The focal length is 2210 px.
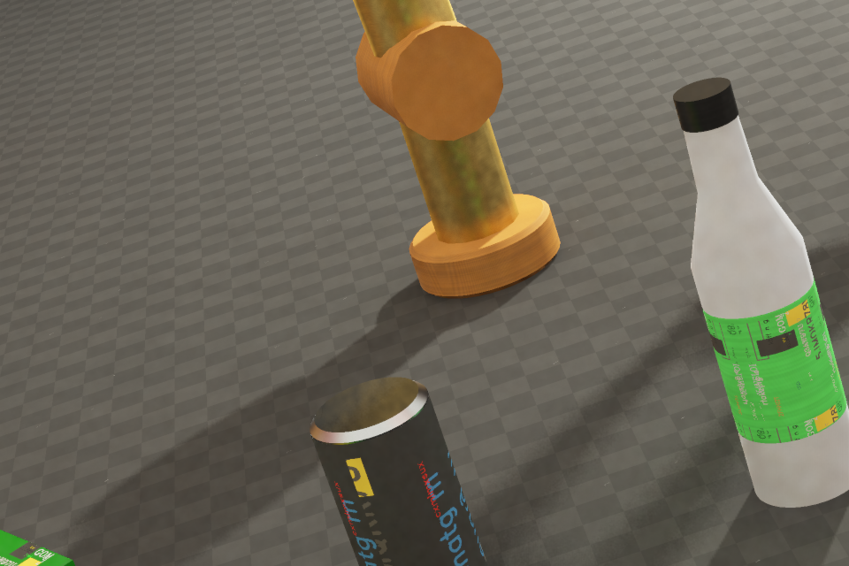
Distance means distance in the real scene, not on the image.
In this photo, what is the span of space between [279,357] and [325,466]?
1.416 feet

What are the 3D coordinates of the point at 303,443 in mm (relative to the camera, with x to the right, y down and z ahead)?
(-79, 105, 1444)

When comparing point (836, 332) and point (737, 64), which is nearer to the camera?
point (836, 332)

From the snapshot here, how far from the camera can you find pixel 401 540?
1.16 m

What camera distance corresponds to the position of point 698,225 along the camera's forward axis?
114.2cm

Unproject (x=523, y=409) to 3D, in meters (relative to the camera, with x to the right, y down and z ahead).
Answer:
(0.063, 0.080, 1.389)

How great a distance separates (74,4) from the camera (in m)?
2.91

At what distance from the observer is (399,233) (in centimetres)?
174.8

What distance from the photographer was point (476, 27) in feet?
7.27

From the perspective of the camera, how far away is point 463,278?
157.3 cm

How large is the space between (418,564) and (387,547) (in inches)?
0.74

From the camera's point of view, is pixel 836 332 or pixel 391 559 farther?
pixel 836 332

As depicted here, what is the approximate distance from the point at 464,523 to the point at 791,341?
0.20m

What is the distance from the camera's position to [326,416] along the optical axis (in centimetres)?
116.8

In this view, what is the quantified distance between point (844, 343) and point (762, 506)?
182 mm

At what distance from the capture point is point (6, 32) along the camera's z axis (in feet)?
9.46
